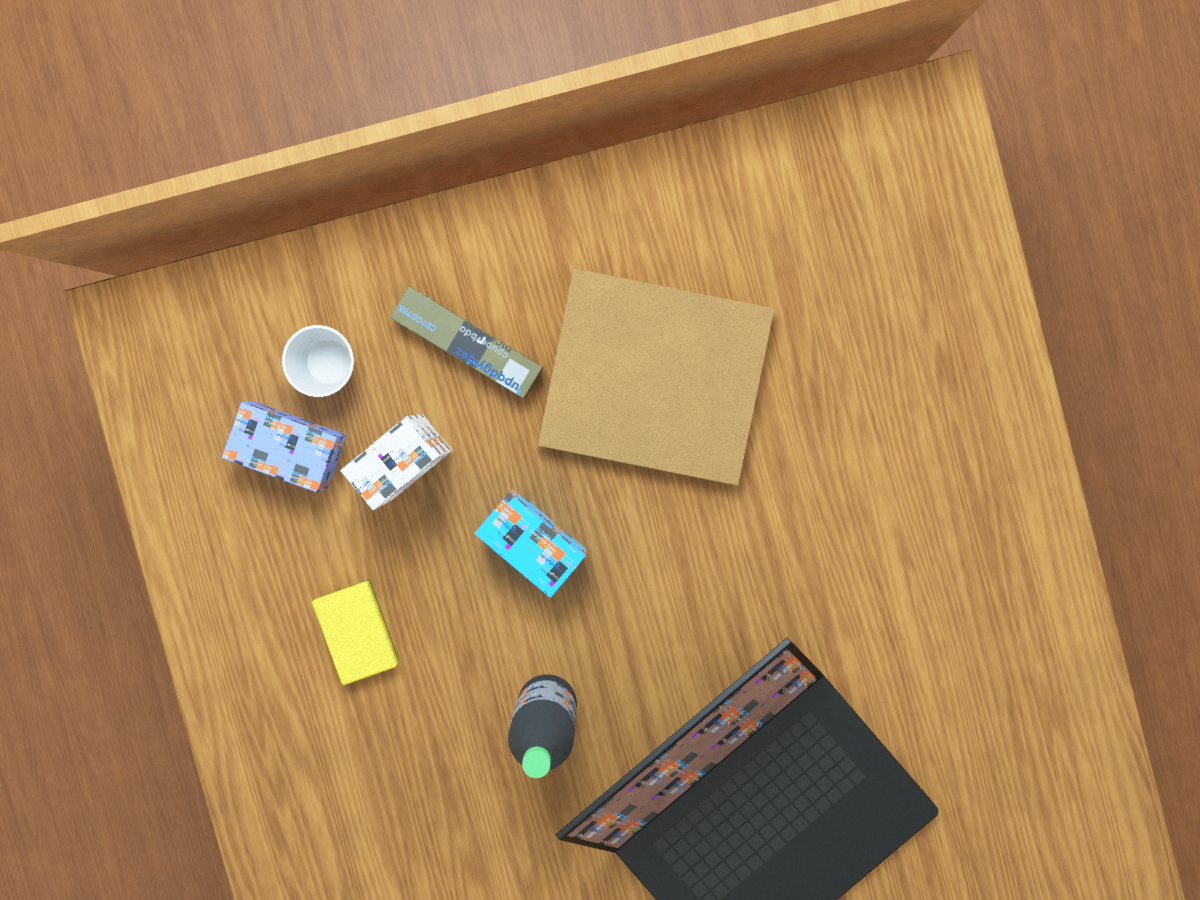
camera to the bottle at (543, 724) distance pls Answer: Around 1.66m.
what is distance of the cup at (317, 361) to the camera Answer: I'd say 1.86m.
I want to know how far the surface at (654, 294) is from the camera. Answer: Looks like 1.83m.
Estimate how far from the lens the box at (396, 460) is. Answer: Somewhere near 1.71m.
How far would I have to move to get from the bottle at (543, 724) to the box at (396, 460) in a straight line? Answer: I'd say 0.35m.
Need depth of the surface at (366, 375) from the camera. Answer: It's 1.86m away.
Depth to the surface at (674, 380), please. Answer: 1.83m or so.
